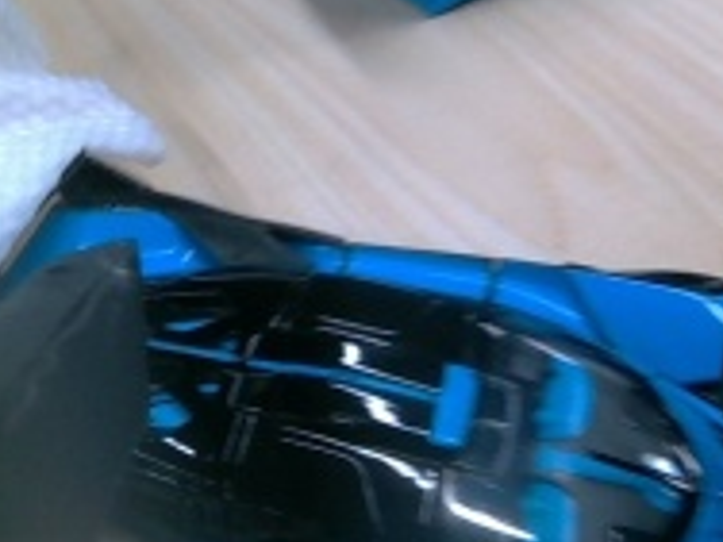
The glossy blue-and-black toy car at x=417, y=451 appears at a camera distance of 105 mm.
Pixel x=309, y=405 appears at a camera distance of 109 mm.
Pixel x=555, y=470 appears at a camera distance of 111 mm.
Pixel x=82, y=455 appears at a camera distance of 78 mm.
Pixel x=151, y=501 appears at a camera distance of 112 mm.
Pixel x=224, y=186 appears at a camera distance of 181 mm.
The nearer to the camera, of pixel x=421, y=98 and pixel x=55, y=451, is pixel x=55, y=451.
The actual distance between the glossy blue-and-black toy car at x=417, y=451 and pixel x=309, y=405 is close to 15 mm.
